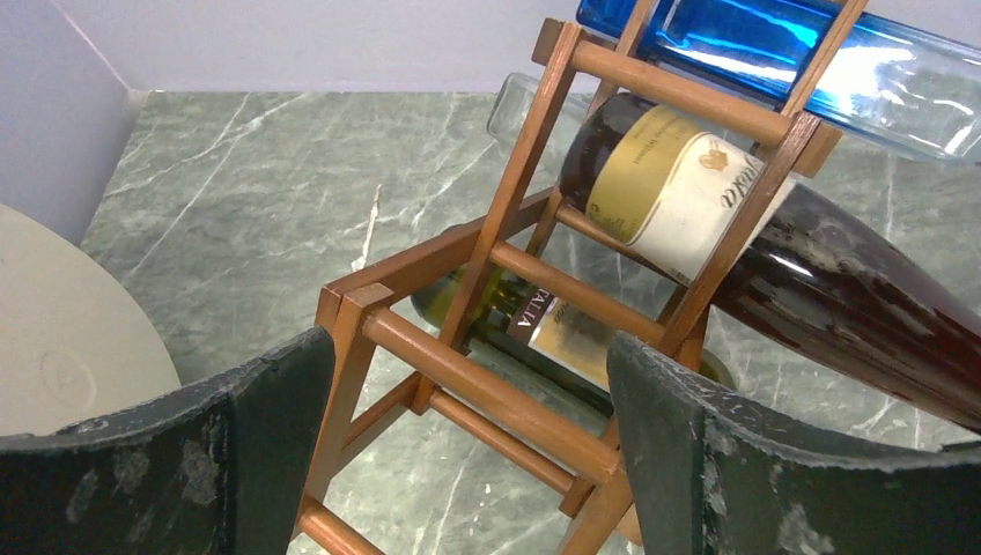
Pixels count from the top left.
Q1. A card covers exactly one half of the image, left or right. Which half must it be if the part of the wine rack at column 795, row 138 is hidden?
a. right b. left
A1. a.

Q2. To nudge the wine bottle at column 823, row 286 with the gripper, which way should the gripper head, right or left, from the camera's view?
a. right b. left
A2. a.

Q3. If a printed copy of the photo were rotated by 180 degrees twice, where would the blue bottle at column 897, row 93 be, right or left?
a. right b. left
A3. a.

Q4. Suppose the photo fades out column by column, beginning on the right. Is the wine rack at column 795, row 138 gone before the middle of the picture?
a. yes b. no
A4. a.

